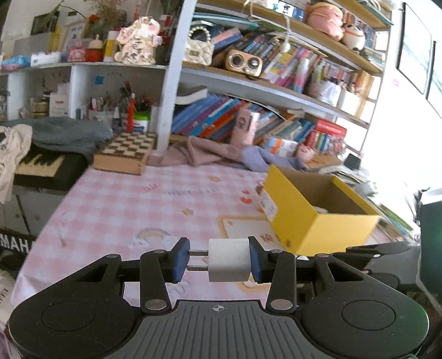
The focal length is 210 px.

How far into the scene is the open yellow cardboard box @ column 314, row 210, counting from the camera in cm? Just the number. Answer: 35.6
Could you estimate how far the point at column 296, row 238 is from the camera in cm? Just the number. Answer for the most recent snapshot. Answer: 39.3
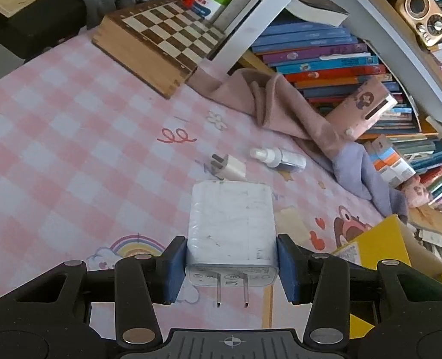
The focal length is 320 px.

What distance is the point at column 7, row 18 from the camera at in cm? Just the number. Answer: 30.1
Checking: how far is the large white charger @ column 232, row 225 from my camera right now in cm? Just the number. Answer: 14.0
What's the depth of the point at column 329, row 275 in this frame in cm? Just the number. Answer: 8.7
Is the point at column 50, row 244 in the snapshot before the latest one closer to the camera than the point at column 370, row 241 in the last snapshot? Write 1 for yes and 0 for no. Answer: 1
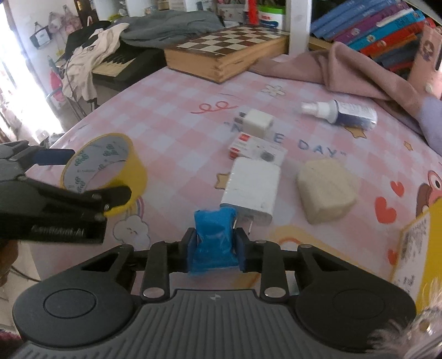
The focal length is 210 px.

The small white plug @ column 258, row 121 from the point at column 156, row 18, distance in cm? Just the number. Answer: 52.4
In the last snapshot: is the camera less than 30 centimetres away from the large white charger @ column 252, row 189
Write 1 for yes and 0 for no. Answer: 1
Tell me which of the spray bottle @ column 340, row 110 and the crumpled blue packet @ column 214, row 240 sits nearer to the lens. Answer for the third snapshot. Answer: crumpled blue packet
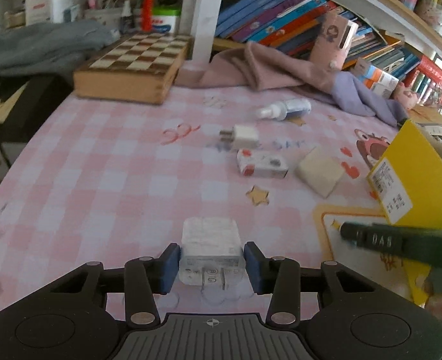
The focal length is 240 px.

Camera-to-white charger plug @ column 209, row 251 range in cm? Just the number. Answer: 12.9
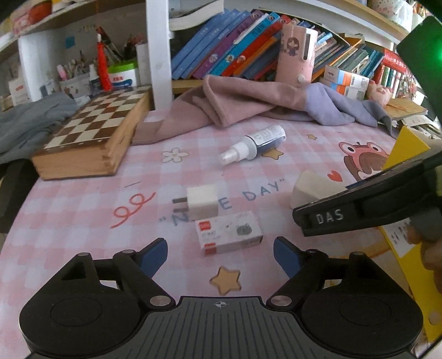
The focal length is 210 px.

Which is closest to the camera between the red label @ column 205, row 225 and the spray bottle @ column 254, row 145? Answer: red label
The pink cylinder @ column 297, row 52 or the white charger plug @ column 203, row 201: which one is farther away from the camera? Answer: pink cylinder
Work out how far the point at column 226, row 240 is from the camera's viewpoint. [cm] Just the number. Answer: 17.1
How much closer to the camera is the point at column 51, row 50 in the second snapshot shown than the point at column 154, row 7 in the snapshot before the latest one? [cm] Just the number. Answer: 12.9
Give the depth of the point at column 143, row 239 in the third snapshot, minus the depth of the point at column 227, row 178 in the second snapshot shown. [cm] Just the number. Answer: -21.5
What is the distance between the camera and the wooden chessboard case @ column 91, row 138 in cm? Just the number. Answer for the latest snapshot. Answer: 22.7
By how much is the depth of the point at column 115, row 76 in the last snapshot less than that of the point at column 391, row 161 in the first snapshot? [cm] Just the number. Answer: 97.1
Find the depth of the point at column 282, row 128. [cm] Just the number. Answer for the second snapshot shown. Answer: 56.9
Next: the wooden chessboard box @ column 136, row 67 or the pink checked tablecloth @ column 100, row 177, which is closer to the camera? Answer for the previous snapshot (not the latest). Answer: pink checked tablecloth
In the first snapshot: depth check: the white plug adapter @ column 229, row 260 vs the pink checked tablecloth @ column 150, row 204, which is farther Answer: pink checked tablecloth
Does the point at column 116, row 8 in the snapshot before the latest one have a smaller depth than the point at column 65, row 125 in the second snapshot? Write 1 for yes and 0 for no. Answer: 0
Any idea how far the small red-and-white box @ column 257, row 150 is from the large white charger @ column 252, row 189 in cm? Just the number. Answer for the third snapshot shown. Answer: 5.2
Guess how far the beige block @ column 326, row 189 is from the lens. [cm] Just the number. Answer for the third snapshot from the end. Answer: 15.6
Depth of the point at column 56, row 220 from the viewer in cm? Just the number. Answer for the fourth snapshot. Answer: 18.1
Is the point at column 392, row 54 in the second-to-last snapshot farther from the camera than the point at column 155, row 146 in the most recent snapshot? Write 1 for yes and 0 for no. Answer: 1
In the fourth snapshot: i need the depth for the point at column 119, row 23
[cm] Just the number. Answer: 51.3
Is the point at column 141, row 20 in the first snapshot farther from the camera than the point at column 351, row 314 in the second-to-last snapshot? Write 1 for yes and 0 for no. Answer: 1
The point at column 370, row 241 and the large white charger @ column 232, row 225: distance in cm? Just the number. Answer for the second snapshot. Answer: 33.9
